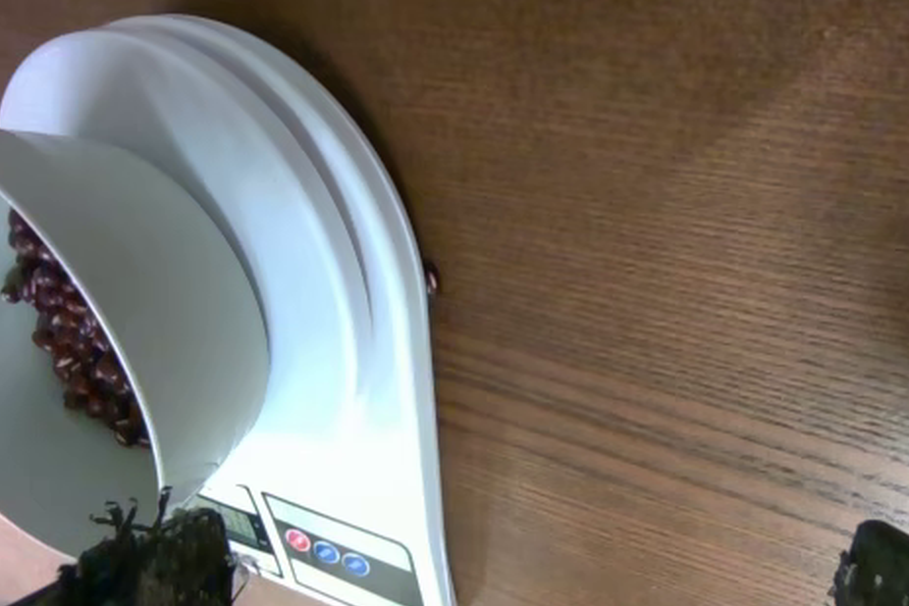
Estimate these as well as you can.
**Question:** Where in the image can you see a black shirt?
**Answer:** no black shirt in this image

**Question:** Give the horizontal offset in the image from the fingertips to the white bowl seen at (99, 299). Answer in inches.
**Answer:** 3.5 left

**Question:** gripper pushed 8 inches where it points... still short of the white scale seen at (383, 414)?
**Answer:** no

